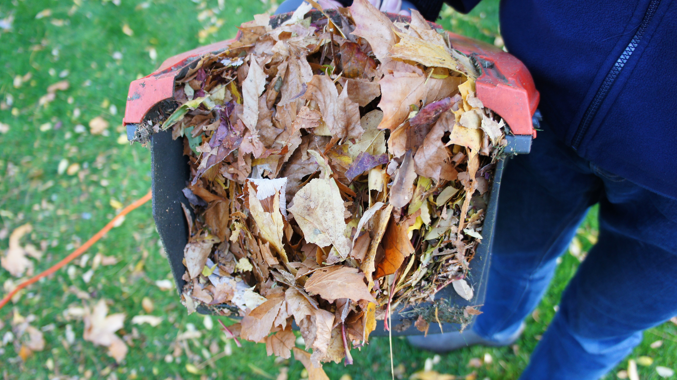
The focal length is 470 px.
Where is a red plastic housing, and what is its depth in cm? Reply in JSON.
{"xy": [489, 85], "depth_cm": 40.6}
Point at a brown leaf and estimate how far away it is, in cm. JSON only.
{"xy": [410, 95], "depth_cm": 42.1}
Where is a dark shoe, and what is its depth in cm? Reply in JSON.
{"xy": [457, 340], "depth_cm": 87.8}
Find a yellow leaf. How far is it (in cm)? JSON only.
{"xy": [423, 53], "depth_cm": 42.1}
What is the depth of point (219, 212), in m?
0.535
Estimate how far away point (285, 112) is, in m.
0.485
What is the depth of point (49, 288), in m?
0.957
